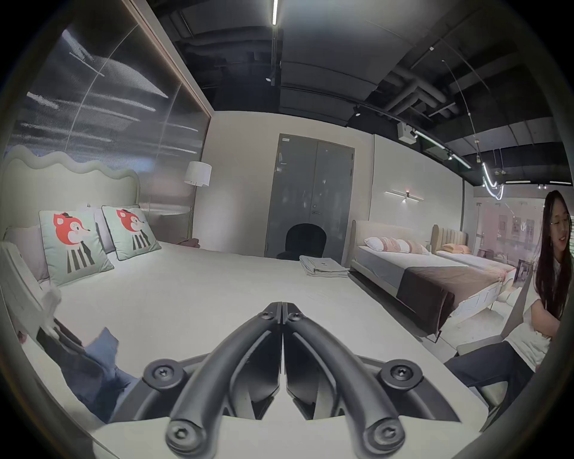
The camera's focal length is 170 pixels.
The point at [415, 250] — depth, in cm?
251.9 centimeters
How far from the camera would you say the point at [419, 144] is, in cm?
301.6 centimeters
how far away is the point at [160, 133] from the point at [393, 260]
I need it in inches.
127.8 inches
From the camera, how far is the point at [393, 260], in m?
1.838 meters
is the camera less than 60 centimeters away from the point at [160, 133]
No
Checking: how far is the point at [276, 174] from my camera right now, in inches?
111.6 inches
